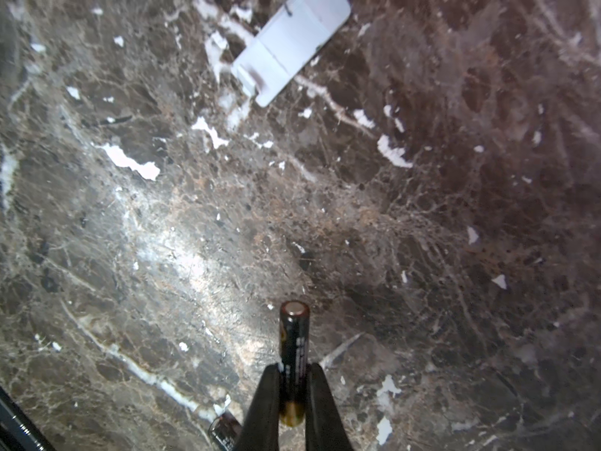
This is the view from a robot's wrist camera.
For the spot at pixel <471, 365> versus the battery at <294, 343>, the deeper object is the spot at pixel <471, 365>.
As the crow flies, the battery at <294, 343> to the spot at pixel <63, 82> is 6.4 inches.
From the look of it, the spot at pixel <358, 412> is 5.5 inches from the camera.
Along the camera's viewing axis, the spot at pixel <63, 82> is 4.9 inches out.
